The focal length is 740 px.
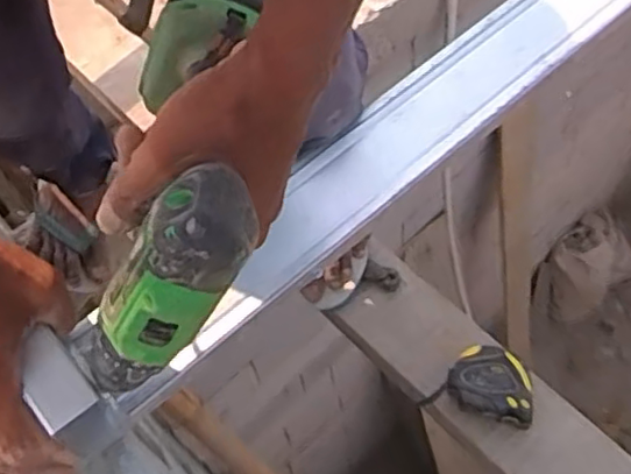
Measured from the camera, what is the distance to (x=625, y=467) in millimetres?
798

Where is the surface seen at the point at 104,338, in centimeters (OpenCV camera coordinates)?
(-10.9, 5.2, 39.1)

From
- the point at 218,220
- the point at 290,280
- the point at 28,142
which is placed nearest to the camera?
the point at 218,220

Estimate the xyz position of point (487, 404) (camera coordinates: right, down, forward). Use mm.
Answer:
(184, 179, 803)

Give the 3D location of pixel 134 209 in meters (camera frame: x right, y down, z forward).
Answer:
(-0.091, -0.014, 0.377)

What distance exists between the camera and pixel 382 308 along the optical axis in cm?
92.0

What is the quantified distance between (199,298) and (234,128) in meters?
0.082

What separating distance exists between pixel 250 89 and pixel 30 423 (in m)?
0.231

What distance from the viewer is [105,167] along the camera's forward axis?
41.35 inches

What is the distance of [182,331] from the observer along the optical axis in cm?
35.7

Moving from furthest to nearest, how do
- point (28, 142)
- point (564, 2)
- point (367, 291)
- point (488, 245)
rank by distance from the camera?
point (488, 245), point (367, 291), point (28, 142), point (564, 2)

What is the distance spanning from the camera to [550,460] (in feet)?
2.658

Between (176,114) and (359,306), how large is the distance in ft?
1.962

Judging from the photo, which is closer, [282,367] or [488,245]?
[282,367]

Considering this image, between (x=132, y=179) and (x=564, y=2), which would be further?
(x=564, y=2)

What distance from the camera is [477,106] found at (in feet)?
1.942

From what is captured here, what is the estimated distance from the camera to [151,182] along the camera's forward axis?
0.351 m

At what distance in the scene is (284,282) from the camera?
0.539m

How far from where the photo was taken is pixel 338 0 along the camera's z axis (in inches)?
12.54

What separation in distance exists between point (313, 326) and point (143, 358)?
1703 mm

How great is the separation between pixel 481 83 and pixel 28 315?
38.4 cm

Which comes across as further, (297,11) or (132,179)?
(132,179)

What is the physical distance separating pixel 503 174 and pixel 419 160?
163.6 centimetres
